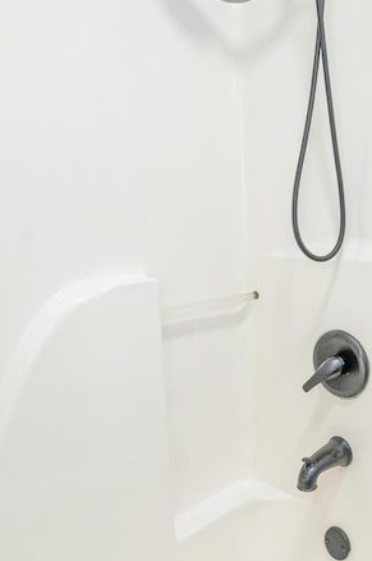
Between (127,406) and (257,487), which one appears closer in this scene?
(127,406)

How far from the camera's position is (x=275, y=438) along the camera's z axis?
1.62 metres

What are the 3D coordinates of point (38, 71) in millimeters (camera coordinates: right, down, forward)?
(-305, -443, 1159)

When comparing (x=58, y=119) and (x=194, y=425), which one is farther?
(x=194, y=425)

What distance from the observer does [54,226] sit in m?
1.21

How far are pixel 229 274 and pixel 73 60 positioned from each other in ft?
2.33

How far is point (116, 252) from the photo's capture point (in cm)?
133

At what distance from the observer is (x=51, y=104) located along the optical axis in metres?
1.18

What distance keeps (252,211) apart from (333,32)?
542mm

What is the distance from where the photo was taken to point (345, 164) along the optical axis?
135 cm

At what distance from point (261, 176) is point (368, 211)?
371mm

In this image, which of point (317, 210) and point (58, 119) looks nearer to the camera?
point (58, 119)

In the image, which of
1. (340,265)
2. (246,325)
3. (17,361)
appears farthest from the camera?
(246,325)

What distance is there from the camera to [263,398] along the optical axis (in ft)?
5.40

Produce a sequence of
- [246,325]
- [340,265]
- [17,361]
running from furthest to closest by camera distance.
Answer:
1. [246,325]
2. [340,265]
3. [17,361]

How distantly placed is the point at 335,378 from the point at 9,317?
79 centimetres

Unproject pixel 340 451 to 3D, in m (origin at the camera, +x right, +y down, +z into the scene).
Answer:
(0.39, 0.41, 1.41)

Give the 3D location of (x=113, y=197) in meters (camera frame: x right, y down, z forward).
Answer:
(-0.17, -0.20, 1.31)

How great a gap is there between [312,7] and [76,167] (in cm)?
76

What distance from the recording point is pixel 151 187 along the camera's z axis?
139 centimetres

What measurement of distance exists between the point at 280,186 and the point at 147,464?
0.78m

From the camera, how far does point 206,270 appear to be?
60.2 inches

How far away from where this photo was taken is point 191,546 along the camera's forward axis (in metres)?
1.45
